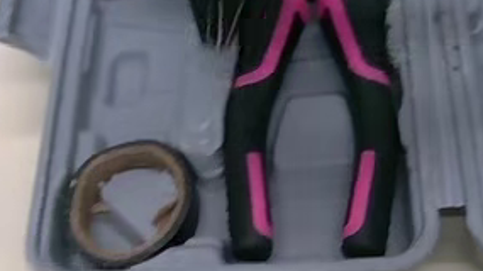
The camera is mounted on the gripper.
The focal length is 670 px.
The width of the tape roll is 4.1cm.
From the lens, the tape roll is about 20.0cm away.
